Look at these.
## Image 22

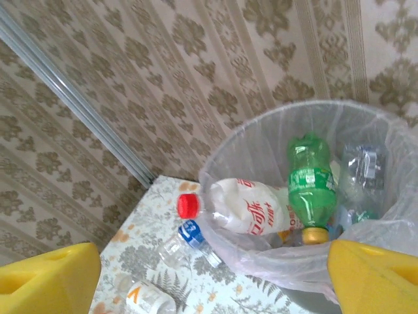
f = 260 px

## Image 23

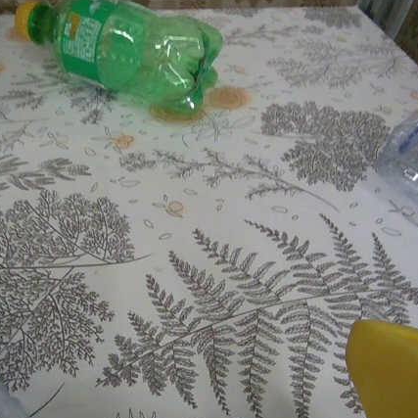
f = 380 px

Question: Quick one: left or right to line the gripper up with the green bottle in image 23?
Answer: left

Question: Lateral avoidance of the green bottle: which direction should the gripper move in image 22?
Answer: left

